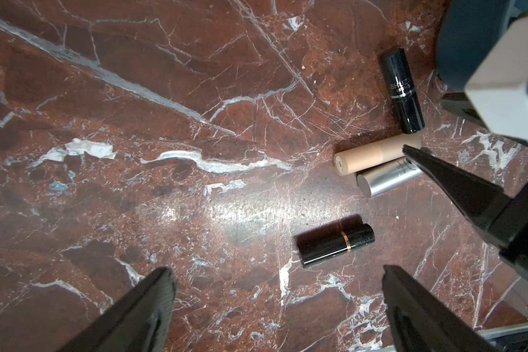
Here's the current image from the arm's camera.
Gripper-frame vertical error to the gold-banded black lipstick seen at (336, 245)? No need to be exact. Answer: Down 9cm
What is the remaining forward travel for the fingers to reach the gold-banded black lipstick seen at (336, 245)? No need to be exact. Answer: 9cm
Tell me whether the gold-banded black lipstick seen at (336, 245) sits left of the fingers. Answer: No
